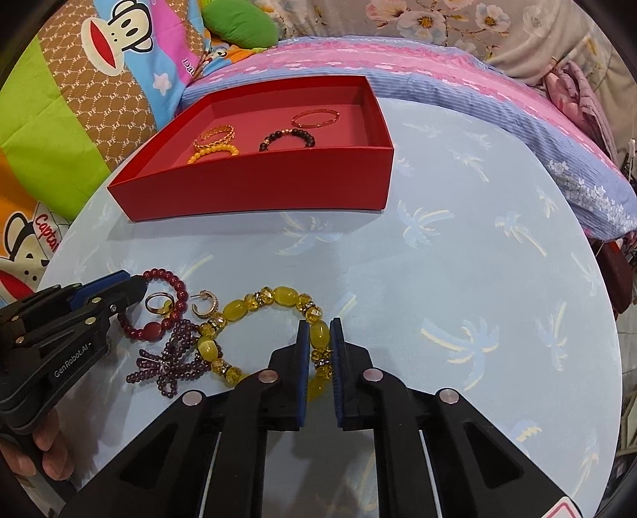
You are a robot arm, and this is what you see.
distance camera to the purple beaded ornament at (x=167, y=359): 11.3 cm
the point at (x=147, y=437) distance from viewpoint: 4.4 cm
depth to the point at (x=285, y=116): 28.8 cm
farther from lens, the point at (x=389, y=320) or the point at (x=245, y=251): the point at (x=245, y=251)
